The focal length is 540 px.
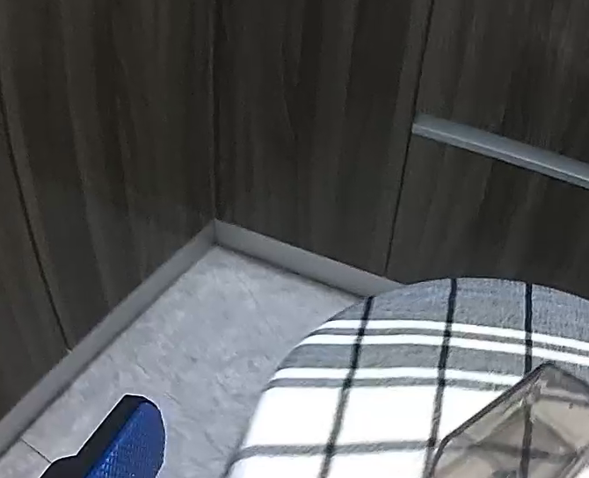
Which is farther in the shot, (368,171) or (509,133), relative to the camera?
(368,171)

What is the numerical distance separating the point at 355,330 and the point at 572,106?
0.54 m

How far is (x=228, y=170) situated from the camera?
1.09 m

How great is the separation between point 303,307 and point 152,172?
0.41 m

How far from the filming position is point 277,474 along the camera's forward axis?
28.7 centimetres

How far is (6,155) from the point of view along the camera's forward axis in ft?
2.04

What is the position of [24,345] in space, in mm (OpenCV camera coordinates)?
(-422, 159, 749)

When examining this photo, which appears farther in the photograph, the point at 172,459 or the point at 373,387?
the point at 172,459

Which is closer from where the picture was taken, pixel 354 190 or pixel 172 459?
pixel 172 459

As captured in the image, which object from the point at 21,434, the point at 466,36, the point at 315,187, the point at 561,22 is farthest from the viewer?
the point at 315,187

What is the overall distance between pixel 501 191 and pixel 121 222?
62.7 cm

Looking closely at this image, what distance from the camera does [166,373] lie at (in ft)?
3.12

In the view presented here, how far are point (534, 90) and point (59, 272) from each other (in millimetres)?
763

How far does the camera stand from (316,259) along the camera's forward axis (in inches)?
43.19

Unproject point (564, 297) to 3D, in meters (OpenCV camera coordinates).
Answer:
(0.227, 0.050, 0.415)

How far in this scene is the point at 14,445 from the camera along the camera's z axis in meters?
0.79

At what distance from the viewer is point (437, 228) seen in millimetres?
913

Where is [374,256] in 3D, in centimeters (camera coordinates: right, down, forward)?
(15.1, 3.2, 101.4)

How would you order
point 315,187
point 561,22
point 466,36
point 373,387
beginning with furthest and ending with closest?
1. point 315,187
2. point 466,36
3. point 561,22
4. point 373,387

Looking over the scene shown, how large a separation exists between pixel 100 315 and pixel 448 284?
0.68 meters

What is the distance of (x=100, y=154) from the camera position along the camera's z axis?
2.581 feet

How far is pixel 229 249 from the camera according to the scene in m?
1.23

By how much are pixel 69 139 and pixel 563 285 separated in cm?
82.0
